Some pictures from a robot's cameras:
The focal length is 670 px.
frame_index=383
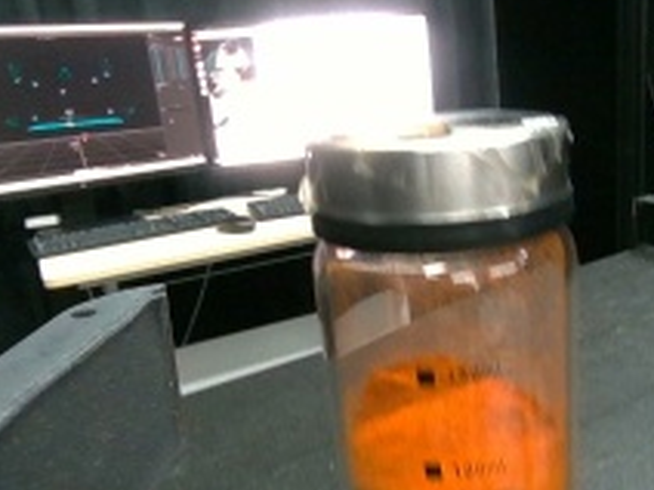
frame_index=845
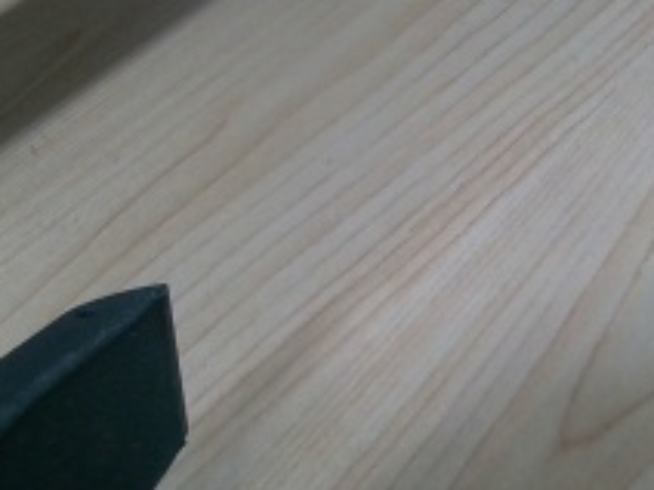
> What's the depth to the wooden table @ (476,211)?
0.17m
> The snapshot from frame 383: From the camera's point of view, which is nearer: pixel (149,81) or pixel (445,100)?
pixel (149,81)
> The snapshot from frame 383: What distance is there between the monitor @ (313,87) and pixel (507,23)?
0.64m
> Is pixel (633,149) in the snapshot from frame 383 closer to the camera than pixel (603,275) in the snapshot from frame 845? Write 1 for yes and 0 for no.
0
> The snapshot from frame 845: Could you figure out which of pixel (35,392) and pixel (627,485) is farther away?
pixel (627,485)
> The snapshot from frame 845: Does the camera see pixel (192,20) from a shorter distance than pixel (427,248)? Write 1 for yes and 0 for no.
0
